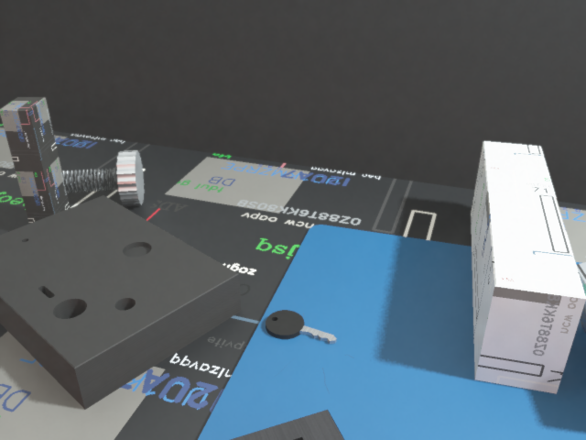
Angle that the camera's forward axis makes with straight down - 60°
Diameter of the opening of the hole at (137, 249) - 2 cm
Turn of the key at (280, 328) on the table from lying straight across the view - 9°
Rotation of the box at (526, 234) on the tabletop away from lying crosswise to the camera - 76°
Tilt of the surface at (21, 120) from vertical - 0°
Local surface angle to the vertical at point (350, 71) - 0°
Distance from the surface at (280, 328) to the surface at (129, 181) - 20 cm
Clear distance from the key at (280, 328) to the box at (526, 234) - 8 cm
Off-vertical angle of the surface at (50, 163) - 0°
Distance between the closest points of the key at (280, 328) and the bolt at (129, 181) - 18 cm
